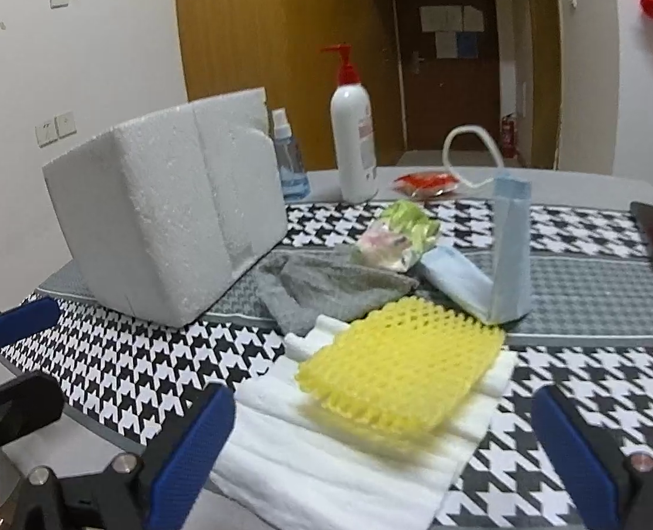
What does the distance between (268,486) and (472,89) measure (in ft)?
12.969

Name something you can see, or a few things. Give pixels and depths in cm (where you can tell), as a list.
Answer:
- light blue face mask (504, 259): 18.3 cm
- yellow foam net (398, 376)
- small crinkly green-and-pink packet (398, 235): 25.6 cm
- folded white foam sheet (346, 470): 13.6 cm
- crumpled grey cloth (322, 288): 25.5 cm
- white foam box (169, 212): 24.1 cm

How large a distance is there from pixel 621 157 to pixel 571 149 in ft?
1.981

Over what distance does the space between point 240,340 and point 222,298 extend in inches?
2.63

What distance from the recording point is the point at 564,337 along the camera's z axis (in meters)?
0.188

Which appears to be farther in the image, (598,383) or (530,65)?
(530,65)

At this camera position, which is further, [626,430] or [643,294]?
[643,294]

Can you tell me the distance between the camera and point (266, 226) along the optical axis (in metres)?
0.353

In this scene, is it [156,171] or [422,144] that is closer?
[156,171]

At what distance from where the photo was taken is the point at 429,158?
3.400 metres

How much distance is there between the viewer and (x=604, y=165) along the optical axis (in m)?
1.056

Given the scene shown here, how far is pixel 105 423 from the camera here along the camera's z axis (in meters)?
0.193

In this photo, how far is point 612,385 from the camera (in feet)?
0.479

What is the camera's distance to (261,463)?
5.62 inches

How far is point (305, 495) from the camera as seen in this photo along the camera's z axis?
126mm

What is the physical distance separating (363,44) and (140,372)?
8.547 feet

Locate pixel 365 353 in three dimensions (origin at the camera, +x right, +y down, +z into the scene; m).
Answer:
(0.018, 0.042, 0.168)

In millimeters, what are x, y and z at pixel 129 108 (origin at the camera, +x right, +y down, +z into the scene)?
(-850, -655, 1247)
